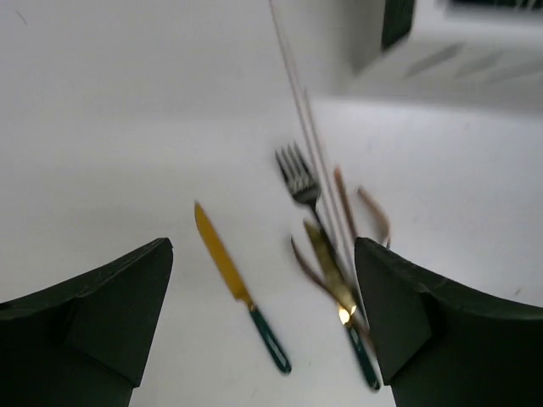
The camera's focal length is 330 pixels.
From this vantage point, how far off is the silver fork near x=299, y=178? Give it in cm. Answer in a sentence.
Seen from the camera, the silver fork near x=299, y=178 lies at a depth of 30.4 centimeters.
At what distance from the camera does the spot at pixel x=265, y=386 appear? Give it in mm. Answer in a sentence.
The z-distance from the camera to the spot at pixel x=265, y=386 is 352 millimeters.
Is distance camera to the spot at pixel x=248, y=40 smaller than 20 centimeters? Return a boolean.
False
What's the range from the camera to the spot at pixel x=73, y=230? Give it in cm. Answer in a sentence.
The spot at pixel x=73, y=230 sits 32.0 centimeters from the camera.
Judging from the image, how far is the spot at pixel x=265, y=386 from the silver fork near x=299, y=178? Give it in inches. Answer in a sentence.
A straight line from the spot at pixel x=265, y=386 to the silver fork near x=299, y=178 would be 8.8 inches long.
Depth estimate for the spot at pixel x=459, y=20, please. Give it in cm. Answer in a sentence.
The estimated depth of the spot at pixel x=459, y=20 from the camera is 16.1 centimeters.
